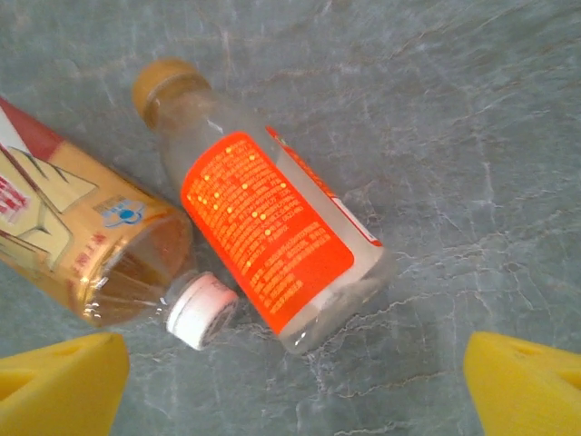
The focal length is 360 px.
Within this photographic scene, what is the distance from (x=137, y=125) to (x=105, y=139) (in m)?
0.023

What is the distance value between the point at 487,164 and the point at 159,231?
0.543 ft

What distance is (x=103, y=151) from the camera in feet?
0.744

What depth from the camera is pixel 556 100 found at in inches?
7.25

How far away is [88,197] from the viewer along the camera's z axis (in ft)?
0.497

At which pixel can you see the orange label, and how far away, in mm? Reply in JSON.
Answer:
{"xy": [272, 241], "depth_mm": 131}

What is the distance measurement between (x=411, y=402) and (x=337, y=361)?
0.039 metres

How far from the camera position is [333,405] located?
17.3 cm

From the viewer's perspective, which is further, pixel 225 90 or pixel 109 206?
pixel 225 90

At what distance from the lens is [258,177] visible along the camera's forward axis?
140 millimetres

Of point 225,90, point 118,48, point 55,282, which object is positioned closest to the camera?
point 55,282

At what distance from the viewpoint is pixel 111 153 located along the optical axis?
225 mm

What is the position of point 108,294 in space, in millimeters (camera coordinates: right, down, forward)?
(-77, 33, 146)

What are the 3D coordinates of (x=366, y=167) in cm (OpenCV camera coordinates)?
(4.0, -2.6, 19.5)

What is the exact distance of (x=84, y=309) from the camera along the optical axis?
14.7 cm

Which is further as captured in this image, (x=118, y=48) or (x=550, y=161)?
(x=118, y=48)

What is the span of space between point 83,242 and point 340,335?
4.92 inches

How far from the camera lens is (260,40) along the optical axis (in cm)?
22.3
